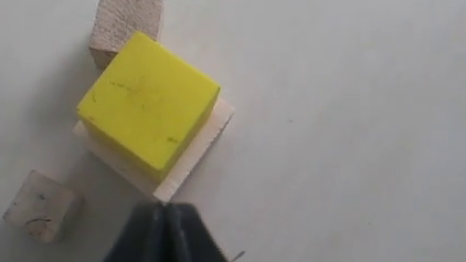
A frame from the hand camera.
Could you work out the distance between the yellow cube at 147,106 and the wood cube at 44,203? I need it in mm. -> 135 mm.
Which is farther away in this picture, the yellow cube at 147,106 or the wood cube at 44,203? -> The wood cube.
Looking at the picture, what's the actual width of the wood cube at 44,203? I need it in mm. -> 40 mm.
